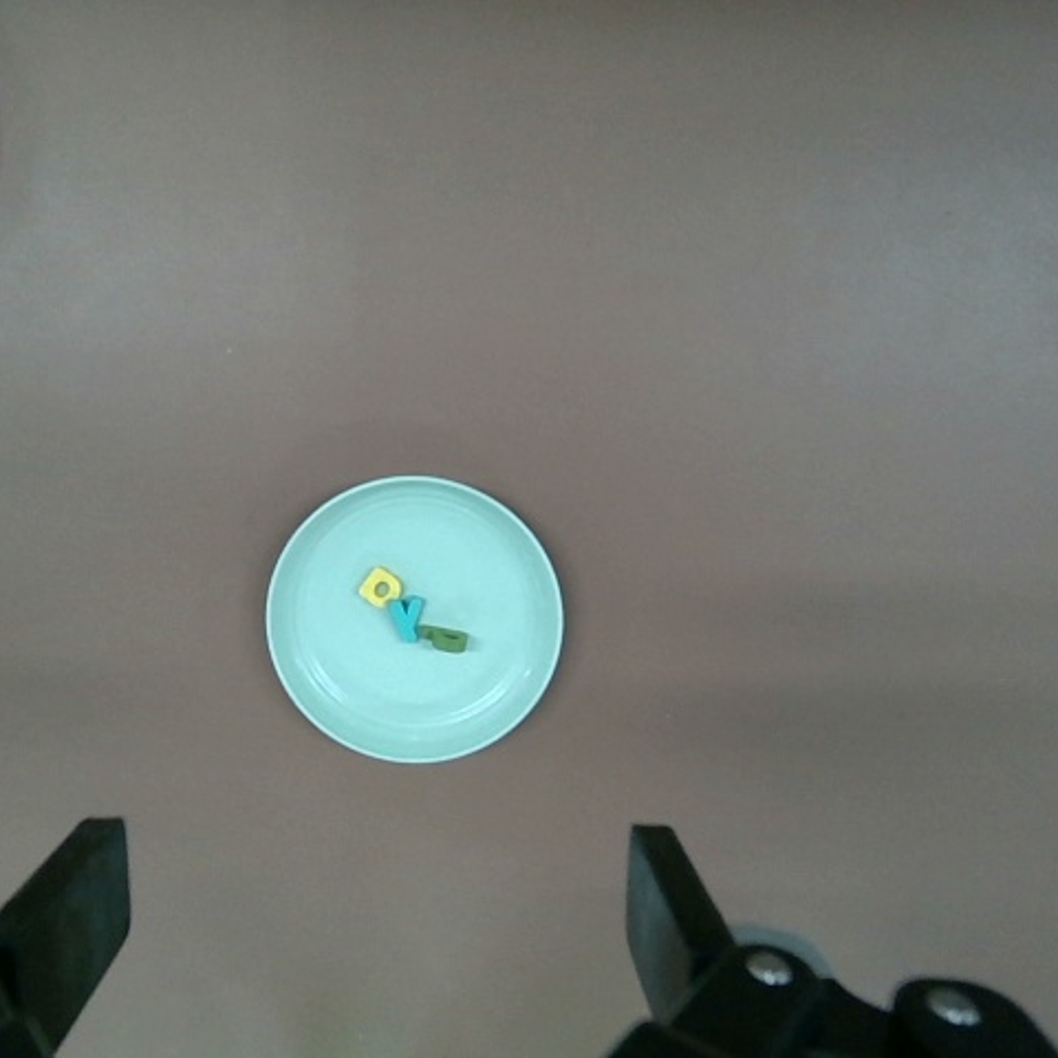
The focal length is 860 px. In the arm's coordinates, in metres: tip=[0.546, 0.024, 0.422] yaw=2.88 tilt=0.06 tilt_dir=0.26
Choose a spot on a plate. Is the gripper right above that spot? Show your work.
Plate: at (408, 704)
Spot straight below the gripper: (449, 531)
Offset right in the image ≈ -0.031 m
Offset up in the image ≈ -0.124 m
Image right, in the arm's axes = (cos(yaw), sin(yaw)) = (cos(2.88), sin(2.88)) = (-0.966, 0.259)
Image up, in the arm's axes = (-sin(yaw), cos(yaw)) = (-0.259, -0.966)
Move = offset right · image right + offset up · image up = -0.031 · (-0.966, 0.259) + (-0.124) · (-0.259, -0.966) = (0.062, 0.112) m
New position = tip + move = (0.546, 0.024) + (0.062, 0.112) = (0.608, 0.136) m
Length of the move = √(0.062² + 0.112²) = 0.128 m
Lined up (within 0.02 m)? 0.128 ≥ 0.02, so no
